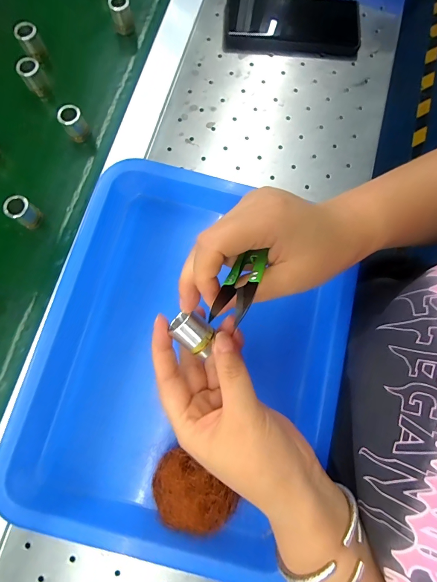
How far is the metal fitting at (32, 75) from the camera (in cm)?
35.8
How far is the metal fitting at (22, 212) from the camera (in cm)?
31.8
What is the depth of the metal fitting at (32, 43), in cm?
36.8
